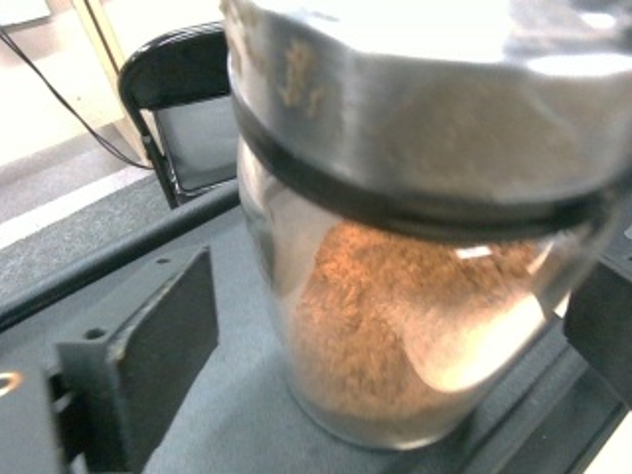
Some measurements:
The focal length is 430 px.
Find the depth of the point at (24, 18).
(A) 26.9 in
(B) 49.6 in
B
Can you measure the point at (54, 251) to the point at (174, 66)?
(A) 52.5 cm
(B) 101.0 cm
B
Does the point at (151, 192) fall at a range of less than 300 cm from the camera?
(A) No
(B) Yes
B
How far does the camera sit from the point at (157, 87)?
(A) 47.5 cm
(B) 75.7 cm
B
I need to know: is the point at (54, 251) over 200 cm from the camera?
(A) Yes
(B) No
B
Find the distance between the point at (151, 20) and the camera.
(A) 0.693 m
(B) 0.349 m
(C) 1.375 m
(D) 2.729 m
C
